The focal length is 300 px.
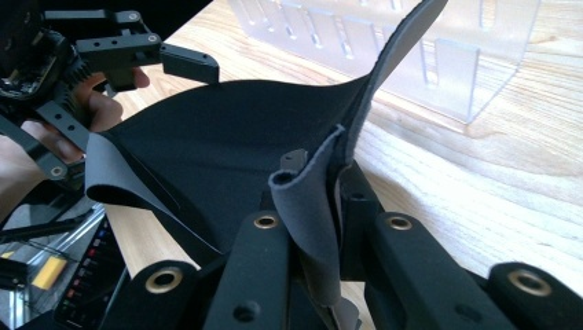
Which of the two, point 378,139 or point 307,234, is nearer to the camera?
point 307,234

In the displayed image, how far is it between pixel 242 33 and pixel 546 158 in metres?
0.357

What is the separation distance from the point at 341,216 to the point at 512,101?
204 millimetres

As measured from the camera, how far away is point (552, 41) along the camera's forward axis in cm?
22.5

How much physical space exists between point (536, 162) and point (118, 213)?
1.148ft

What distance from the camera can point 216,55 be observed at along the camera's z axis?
0.396 meters

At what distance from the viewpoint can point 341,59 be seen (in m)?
0.275

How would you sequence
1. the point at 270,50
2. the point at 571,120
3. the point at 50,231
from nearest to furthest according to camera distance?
the point at 571,120 < the point at 270,50 < the point at 50,231

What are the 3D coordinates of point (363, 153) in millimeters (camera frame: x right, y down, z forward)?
(56, -9, 232)

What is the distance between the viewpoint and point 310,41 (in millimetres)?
292

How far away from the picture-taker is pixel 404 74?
217 millimetres

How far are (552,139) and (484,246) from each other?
3.32 inches

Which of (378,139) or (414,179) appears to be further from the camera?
(378,139)

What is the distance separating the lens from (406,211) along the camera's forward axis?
0.197 m

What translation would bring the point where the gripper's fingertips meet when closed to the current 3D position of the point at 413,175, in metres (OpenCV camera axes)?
(0.076, 0.001, 0.096)

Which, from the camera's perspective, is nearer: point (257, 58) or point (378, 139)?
point (378, 139)

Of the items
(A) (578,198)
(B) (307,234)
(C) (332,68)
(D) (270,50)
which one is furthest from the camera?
(D) (270,50)

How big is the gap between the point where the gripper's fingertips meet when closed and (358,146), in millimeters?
134

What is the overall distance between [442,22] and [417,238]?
23.7cm

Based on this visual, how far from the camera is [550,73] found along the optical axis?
210 millimetres

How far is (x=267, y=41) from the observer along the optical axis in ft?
1.187

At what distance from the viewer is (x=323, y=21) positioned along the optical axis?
252 millimetres

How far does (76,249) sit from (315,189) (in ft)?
4.374

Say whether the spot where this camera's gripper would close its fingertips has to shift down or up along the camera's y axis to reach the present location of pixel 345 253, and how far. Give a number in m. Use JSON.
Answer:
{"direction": "down", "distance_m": 0.017}

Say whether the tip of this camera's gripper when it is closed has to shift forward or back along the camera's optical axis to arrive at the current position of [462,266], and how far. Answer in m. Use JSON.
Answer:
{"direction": "forward", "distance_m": 0.056}

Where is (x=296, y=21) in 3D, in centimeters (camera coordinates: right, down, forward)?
(0.5, -13.6, 28.3)

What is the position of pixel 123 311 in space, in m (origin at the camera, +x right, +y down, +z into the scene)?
(-0.029, 0.025, 0.051)
